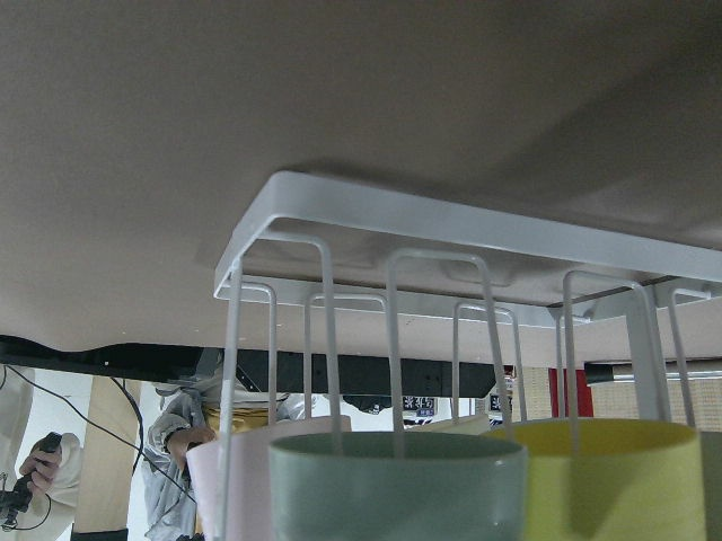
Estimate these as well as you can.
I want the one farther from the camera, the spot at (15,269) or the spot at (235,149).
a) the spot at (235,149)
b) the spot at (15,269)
b
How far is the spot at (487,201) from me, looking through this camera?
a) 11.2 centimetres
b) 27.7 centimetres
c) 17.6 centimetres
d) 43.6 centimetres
c
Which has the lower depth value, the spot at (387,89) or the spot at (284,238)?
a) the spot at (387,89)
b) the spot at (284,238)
a
